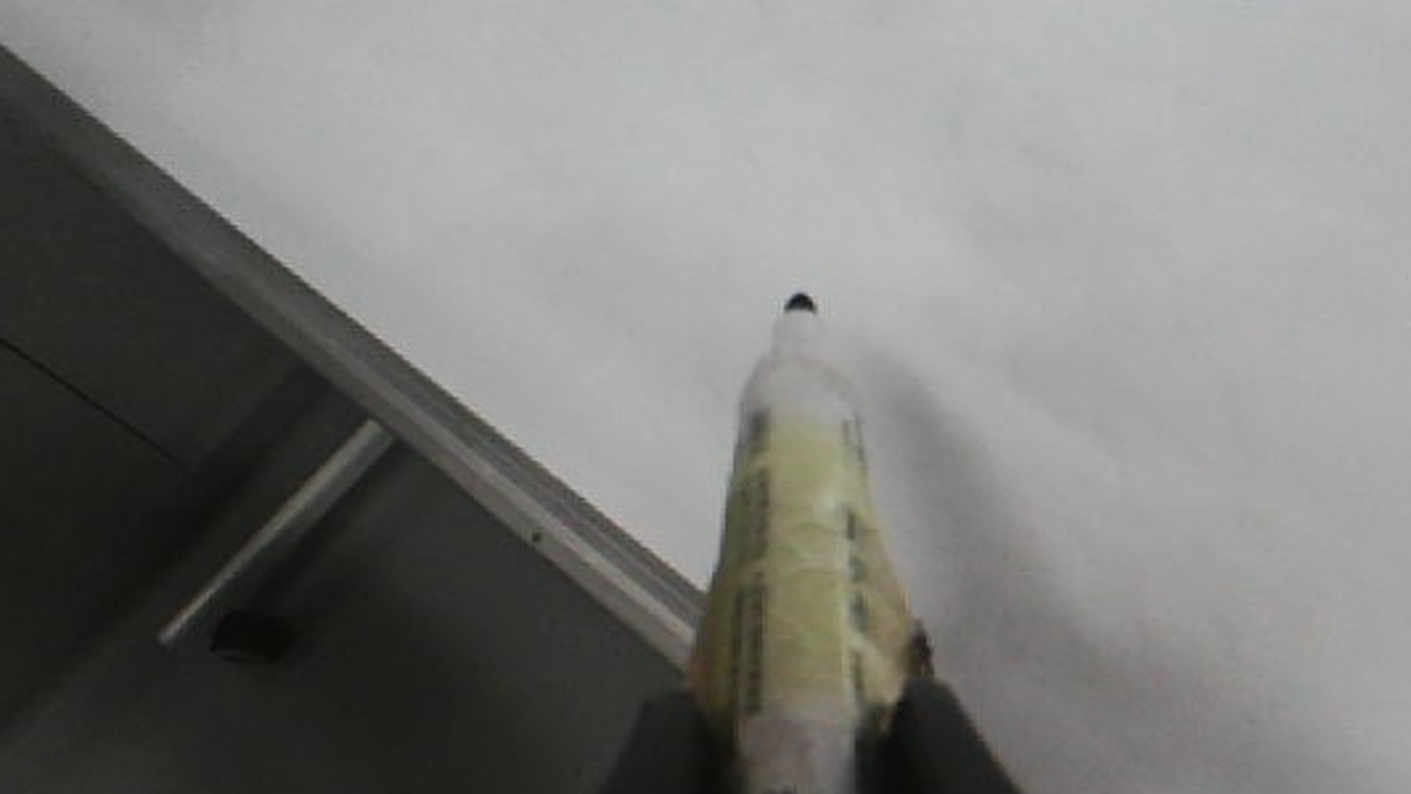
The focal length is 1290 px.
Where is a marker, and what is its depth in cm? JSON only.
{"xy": [806, 649], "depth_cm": 11.7}
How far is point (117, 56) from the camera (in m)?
0.35
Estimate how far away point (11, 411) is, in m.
1.00
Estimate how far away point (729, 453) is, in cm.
26.2
